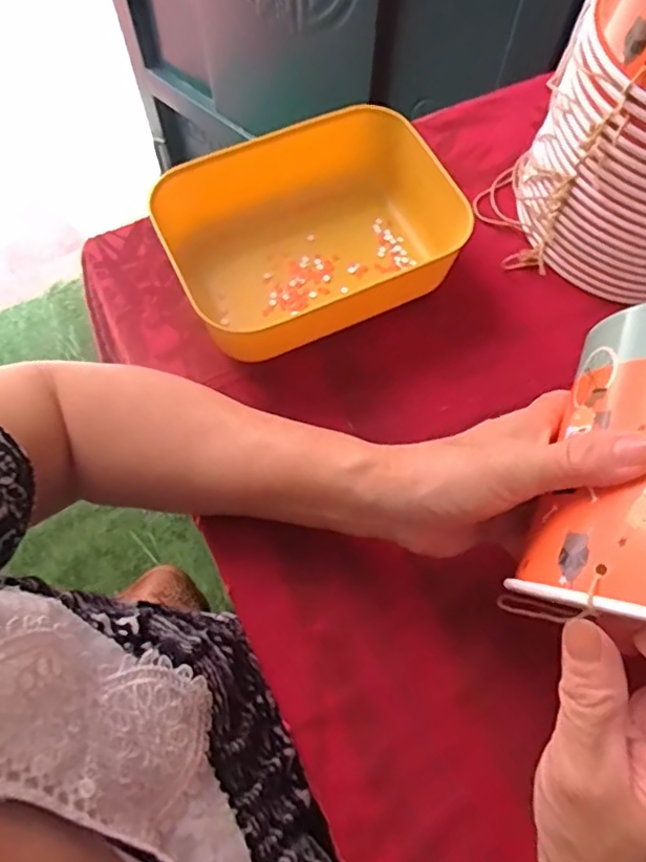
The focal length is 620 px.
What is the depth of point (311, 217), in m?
0.397
